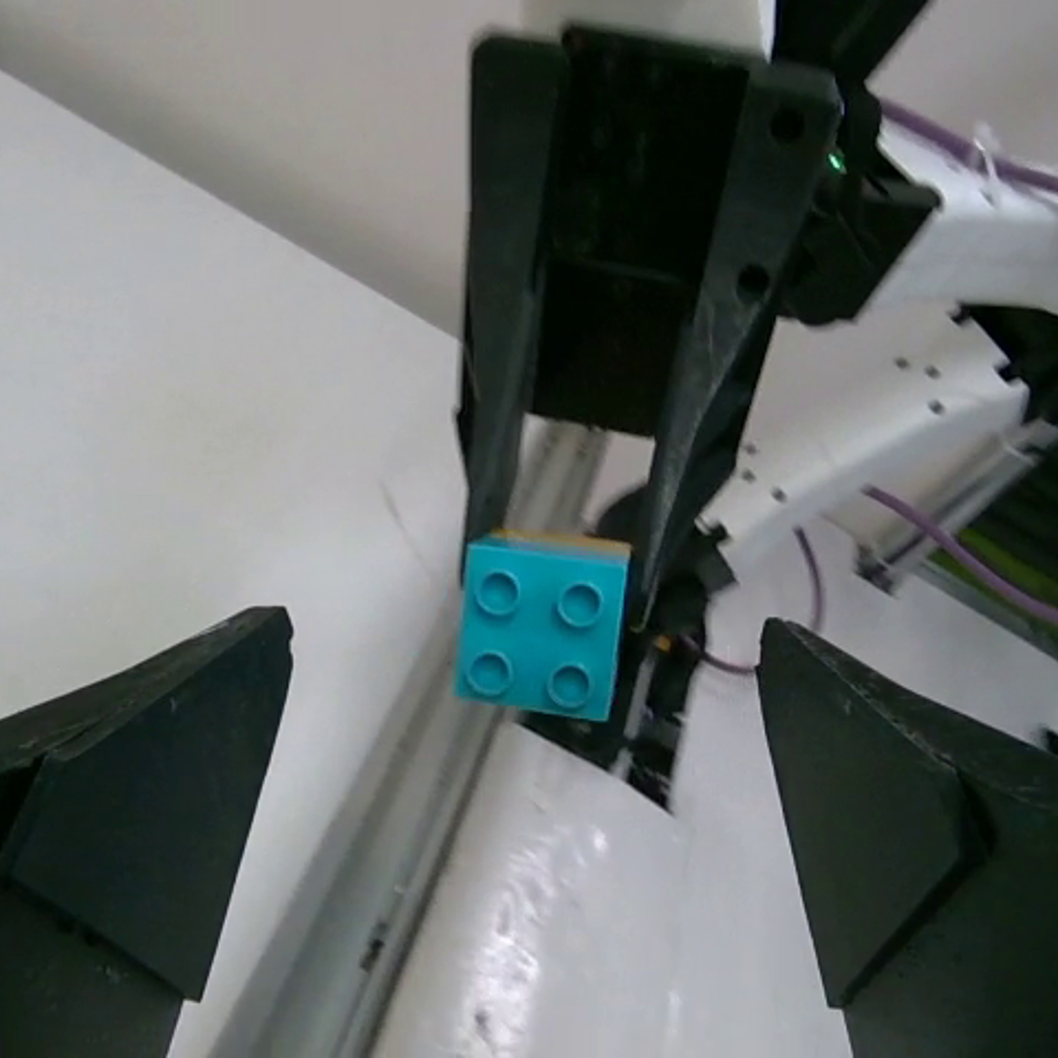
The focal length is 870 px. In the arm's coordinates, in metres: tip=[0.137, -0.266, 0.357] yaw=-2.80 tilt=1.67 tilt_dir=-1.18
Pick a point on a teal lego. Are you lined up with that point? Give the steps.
Teal lego: pixel (547, 624)
Where the gripper would land, going straight down: below the image
Error right in the image ≈ 0.010 m
Error up in the image ≈ 0.014 m
Image right, in the arm's axes = (cos(yaw), sin(yaw)) = (cos(-2.80), sin(-2.80)) = (-0.942, -0.335)
Image up, in the arm's axes = (-sin(yaw), cos(yaw)) = (0.335, -0.942)
Move = error right × image right + error up × image up = 0.010 × (-0.942, -0.335) + 0.014 × (0.335, -0.942) = (-0.005, -0.017) m
New position = tip + move = (0.137, -0.266) + (-0.005, -0.017) = (0.132, -0.283) m
Distance to move = √((-0.005)² + (-0.017)²) = 0.018 m
Lined up (within 0.02 m)? 0.018 < 0.02, so yes
